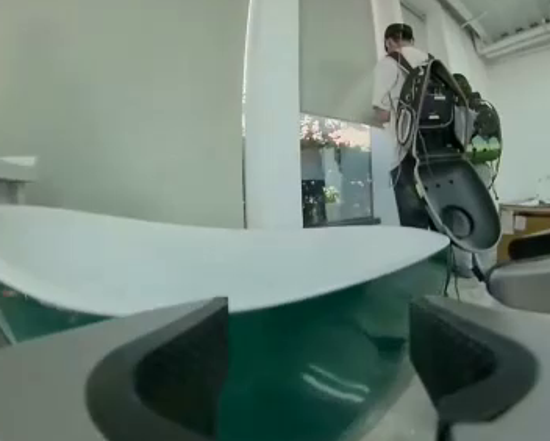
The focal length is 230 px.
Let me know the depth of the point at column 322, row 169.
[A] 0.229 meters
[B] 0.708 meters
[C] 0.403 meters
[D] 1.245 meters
D
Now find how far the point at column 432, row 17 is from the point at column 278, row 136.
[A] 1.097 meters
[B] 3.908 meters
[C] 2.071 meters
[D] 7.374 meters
C
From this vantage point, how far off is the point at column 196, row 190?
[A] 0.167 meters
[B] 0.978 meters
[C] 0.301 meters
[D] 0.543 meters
B
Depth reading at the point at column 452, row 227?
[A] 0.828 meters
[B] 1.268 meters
A
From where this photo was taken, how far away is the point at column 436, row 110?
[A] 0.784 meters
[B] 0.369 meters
A
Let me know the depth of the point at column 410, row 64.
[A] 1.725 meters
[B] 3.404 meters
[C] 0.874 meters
C
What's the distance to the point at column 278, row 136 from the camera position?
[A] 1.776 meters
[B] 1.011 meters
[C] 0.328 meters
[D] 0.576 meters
B
